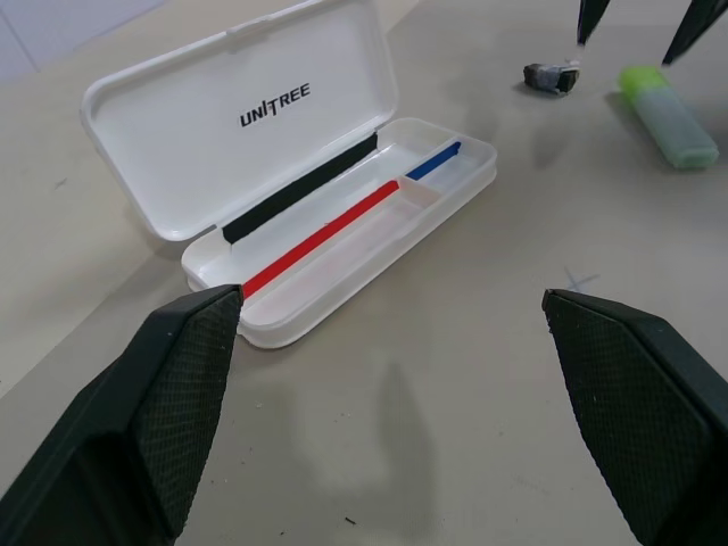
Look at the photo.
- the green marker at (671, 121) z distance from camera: 0.30 meters
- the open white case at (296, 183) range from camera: 0.28 meters
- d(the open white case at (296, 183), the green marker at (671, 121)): 0.26 meters
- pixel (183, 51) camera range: 0.23 meters
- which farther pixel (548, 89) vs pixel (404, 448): pixel (548, 89)
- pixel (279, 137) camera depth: 0.28 meters
